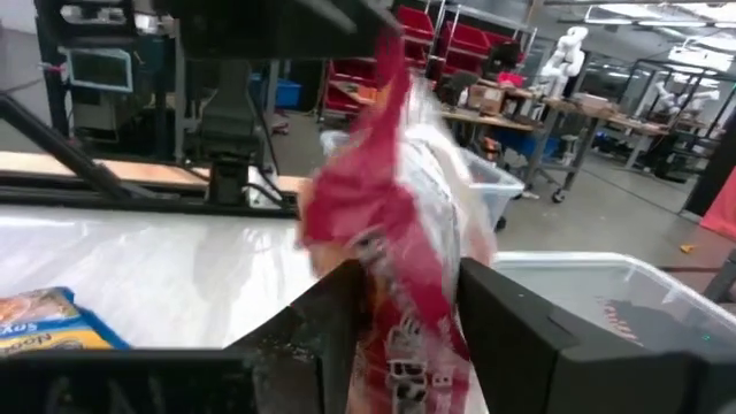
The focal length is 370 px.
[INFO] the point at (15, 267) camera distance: 37.9 centimeters
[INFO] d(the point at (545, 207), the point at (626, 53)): 261.4 centimeters
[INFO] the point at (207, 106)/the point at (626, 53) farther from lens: the point at (626, 53)
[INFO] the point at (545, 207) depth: 360.5 centimeters
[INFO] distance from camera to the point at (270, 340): 6.0 centimeters
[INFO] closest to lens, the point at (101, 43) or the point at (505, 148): the point at (101, 43)
